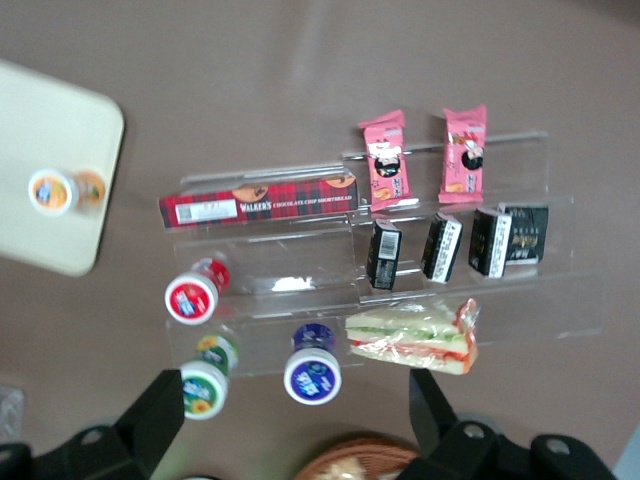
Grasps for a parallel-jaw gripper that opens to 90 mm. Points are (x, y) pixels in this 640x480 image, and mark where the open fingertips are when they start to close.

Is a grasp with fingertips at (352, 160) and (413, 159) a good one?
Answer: No

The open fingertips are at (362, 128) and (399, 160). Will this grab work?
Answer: No

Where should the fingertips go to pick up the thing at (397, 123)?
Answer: [[356, 148], [407, 166]]

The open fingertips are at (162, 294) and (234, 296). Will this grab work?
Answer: Yes

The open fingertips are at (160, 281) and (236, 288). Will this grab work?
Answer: Yes

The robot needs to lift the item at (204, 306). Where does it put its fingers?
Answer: [[162, 290], [234, 293]]

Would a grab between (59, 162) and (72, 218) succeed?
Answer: Yes

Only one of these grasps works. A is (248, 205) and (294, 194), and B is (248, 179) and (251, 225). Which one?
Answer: B

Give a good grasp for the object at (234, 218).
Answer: [[258, 175], [264, 226]]

